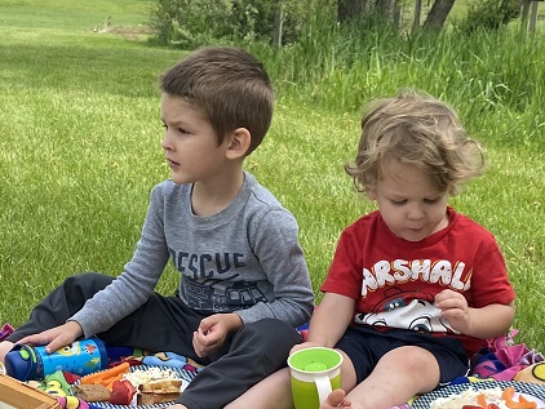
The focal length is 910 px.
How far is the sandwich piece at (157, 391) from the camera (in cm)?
250.2
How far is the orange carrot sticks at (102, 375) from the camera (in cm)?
262.1
